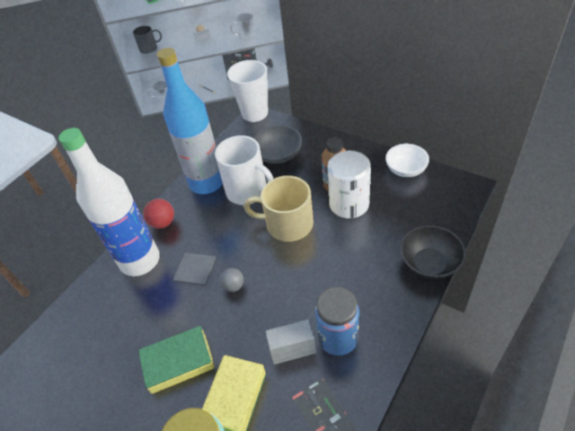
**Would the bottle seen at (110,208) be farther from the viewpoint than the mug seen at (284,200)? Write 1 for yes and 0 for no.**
0

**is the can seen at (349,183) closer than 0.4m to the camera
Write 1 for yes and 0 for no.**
0

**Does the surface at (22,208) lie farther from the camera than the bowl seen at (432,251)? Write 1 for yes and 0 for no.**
1

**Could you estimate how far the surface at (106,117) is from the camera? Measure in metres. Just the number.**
2.538

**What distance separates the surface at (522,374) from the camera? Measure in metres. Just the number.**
0.787

